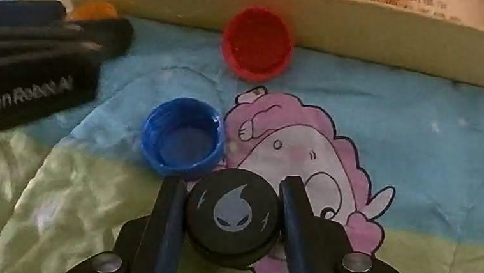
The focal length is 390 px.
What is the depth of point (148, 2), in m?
0.186
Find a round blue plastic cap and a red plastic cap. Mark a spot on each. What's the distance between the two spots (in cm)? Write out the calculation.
Round blue plastic cap: pixel (184, 133), depth: about 14.9 cm
Red plastic cap: pixel (255, 38), depth: about 16.7 cm
Difference in the image plane: about 4.7 cm
Depth difference = 16.7 - 14.9 = 1.8 cm
Total distance = sqrt(difference in the image plane^2 + depth difference^2) = sqrt(4.7^2 + 1.8^2) = 5.0 cm
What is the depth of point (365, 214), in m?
0.128
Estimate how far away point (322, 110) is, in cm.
15.6
